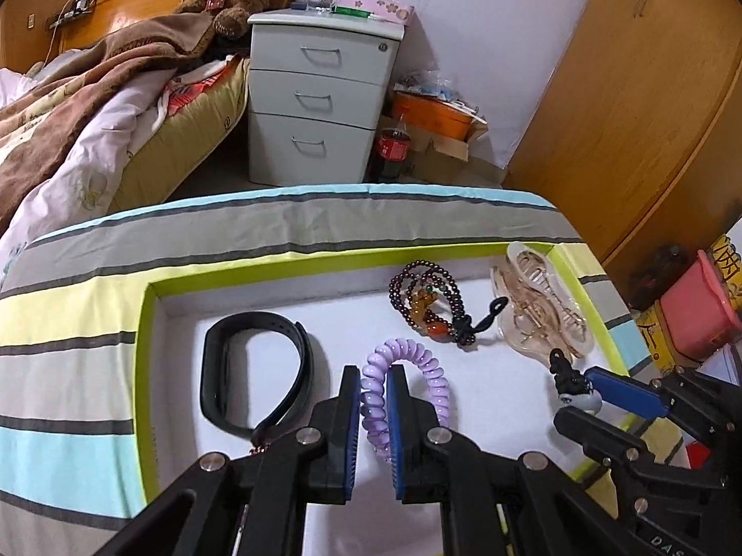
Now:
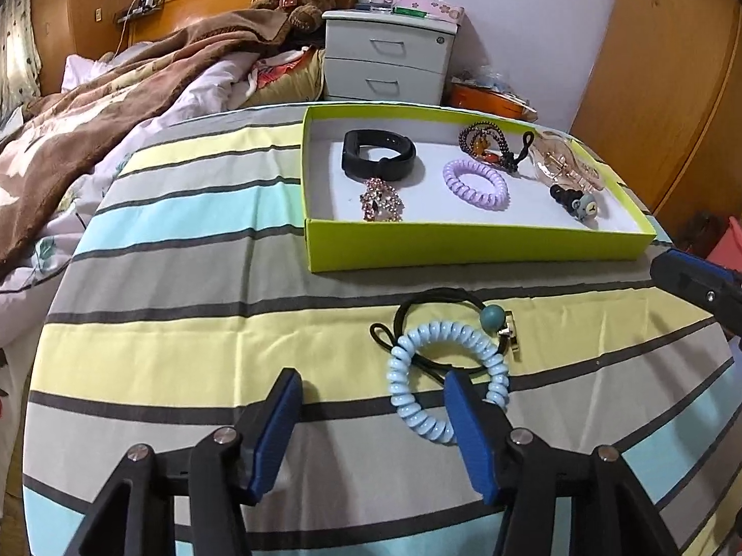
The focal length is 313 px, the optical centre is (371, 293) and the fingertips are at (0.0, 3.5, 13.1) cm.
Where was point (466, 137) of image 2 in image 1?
[400, 286]
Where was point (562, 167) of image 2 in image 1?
[539, 328]
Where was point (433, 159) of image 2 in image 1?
[348, 341]
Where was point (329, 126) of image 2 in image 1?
[190, 300]
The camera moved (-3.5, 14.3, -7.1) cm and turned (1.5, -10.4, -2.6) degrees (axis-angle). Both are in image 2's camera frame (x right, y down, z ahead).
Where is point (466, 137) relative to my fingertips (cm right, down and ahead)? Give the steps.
Same point in image 1: (400, 286)
Lens distortion: too large to triangulate
Depth by eye ≈ 24.9 cm
Right of the camera ≈ 8.6 cm
Down from the camera ≈ -14.2 cm
Offset = (right, down, depth) − fingertips = (8.6, -14.2, 24.9) − (0.0, 3.5, 13.1) = (8.6, -17.7, 11.8) cm
Between the fingers? no
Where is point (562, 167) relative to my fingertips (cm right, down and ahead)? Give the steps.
Same point in image 1: (539, 328)
Lens distortion: too large to triangulate
Depth by eye ≈ 22.4 cm
Right of the camera ≈ 17.0 cm
Down from the camera ≈ -11.2 cm
Offset = (right, down, depth) − fingertips = (17.0, -11.2, 22.4) − (0.0, 3.5, 13.1) = (17.0, -14.7, 9.3) cm
Between the fingers? no
